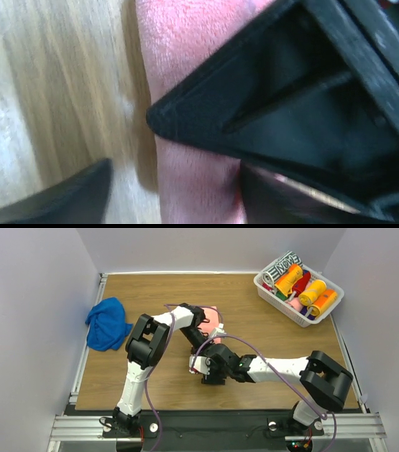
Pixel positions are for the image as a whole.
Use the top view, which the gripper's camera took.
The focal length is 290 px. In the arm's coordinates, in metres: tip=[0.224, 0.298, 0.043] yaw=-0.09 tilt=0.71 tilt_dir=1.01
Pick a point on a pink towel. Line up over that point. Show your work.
Pink towel: pixel (177, 57)
Going straight down, the gripper lands at: (174, 163)
Gap right in the picture ≈ -0.005 m
Gap up in the picture ≈ 0.055 m
Picture right, in the arm's axes = (cos(yaw), sin(yaw)) = (cos(-0.09), sin(-0.09)) = (0.996, -0.090)
Picture up, in the arm's axes = (-sin(yaw), cos(yaw)) = (0.090, 0.996)
Move = gap right × picture right + gap up × picture up = -0.005 × (0.996, -0.090) + 0.055 × (0.090, 0.996) = (0.000, 0.055) m
New position = tip + move = (0.224, 0.298) + (0.000, 0.055) = (0.224, 0.353) m
Distance to move = √(0.000² + 0.055²) = 0.055 m
Lined up before moving (within 0.02 m)? 0.055 ≥ 0.02, so no
